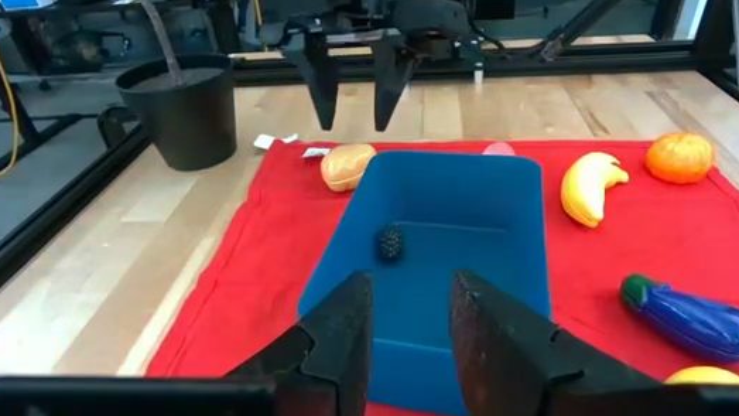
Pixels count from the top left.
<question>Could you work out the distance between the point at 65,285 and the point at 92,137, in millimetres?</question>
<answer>around 2626 millimetres</answer>
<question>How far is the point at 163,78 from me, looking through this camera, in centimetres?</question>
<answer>around 50.7 centimetres</answer>
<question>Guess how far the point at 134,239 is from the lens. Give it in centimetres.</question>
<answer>around 40.5 centimetres</answer>
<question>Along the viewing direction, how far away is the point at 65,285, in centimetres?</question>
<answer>around 36.2 centimetres</answer>
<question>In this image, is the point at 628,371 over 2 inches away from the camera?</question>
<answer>yes</answer>
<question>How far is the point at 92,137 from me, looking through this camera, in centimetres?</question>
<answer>around 258.1 centimetres</answer>
